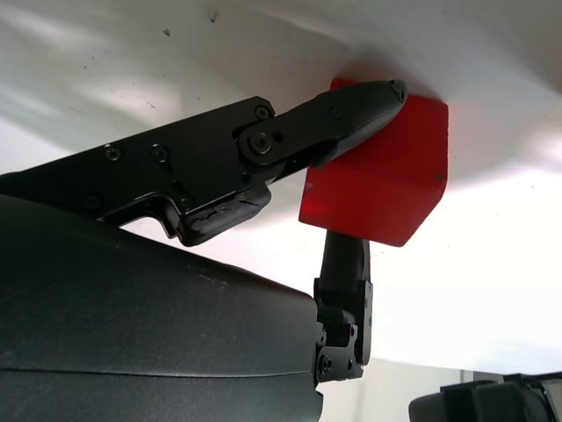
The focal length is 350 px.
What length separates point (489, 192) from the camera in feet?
0.572

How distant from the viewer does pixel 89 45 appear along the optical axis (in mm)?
167

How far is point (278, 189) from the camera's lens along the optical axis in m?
0.228

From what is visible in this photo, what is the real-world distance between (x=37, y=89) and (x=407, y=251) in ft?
0.878

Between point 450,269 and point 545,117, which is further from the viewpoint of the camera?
point 450,269

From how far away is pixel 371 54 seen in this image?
130 mm

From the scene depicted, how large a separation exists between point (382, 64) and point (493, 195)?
3.75 inches

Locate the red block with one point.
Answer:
[386, 188]

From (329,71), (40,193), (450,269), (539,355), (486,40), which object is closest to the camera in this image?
(40,193)

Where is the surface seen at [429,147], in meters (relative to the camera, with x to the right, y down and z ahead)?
(0.049, -0.022, 0.119)

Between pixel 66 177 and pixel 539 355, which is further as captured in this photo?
pixel 539 355

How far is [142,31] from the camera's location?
5.91 inches

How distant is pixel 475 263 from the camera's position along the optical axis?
240 millimetres

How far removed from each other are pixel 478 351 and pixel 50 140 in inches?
20.24

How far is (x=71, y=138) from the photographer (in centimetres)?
25.2

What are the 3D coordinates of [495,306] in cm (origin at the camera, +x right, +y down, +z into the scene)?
(17.8, 8.1, 29.4)

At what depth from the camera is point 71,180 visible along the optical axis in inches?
2.79

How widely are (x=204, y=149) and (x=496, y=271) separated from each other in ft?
0.772
